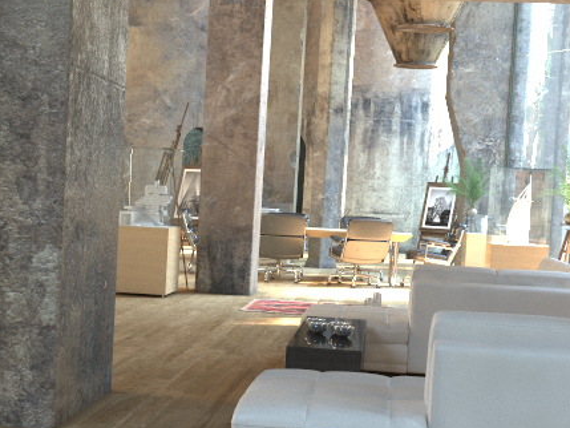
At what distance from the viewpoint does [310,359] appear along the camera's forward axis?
18.8 ft

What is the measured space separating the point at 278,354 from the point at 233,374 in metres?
1.08

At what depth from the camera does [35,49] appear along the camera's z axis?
16.9ft

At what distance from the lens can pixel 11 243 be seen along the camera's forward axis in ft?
16.9

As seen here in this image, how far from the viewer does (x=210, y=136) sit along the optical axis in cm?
1284

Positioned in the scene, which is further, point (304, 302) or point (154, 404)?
point (304, 302)

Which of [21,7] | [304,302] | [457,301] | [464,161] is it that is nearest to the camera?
[21,7]

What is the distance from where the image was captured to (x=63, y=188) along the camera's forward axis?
514 centimetres

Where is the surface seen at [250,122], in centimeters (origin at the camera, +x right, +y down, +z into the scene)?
(-38, -99, 1280)

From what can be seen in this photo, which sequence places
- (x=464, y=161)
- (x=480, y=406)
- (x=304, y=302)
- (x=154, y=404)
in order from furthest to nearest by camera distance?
(x=464, y=161) > (x=304, y=302) > (x=154, y=404) > (x=480, y=406)

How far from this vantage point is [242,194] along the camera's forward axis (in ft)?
42.0

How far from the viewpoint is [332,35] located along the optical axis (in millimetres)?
18774

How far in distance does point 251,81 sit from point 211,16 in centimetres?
84

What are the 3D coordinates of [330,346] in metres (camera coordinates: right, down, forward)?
(0.22, 0.66, 5.82)

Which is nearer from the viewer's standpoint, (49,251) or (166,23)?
(49,251)

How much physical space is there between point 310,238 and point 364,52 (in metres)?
8.21

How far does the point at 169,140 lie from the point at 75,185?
2150 cm

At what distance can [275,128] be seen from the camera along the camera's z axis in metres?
19.8

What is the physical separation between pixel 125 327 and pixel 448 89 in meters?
11.2

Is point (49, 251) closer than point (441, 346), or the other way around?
point (441, 346)

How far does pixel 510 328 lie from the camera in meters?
4.15

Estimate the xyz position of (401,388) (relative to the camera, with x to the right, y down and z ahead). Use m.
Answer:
(0.46, 0.69, 4.60)

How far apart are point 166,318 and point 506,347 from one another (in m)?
6.26
